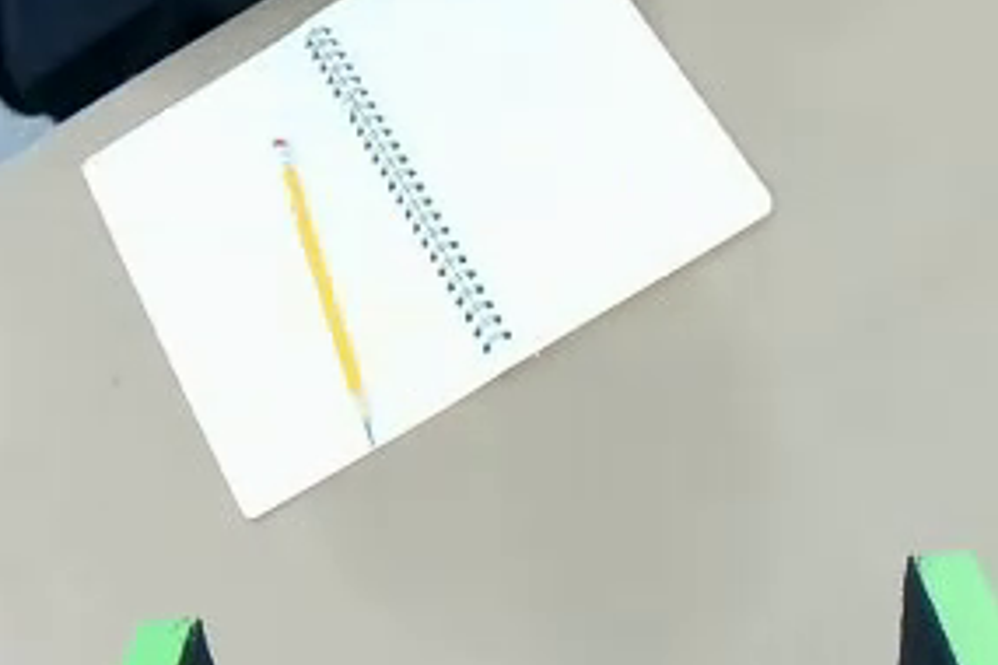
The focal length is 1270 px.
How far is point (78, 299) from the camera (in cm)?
61.9
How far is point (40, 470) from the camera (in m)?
0.596
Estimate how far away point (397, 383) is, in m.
0.573
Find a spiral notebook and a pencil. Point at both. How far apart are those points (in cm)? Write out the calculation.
Spiral notebook: at (502, 152), depth ~ 59.7 cm
Pencil: at (309, 236), depth ~ 60.3 cm
Gap in the image plane ~ 10.0 cm
Depth gap = 60.3 - 59.7 = 0.6 cm
Straight-line distance = sqrt(gap in the image plane**2 + depth gap**2) = sqrt(10.0**2 + 0.6**2) = 10.0 cm
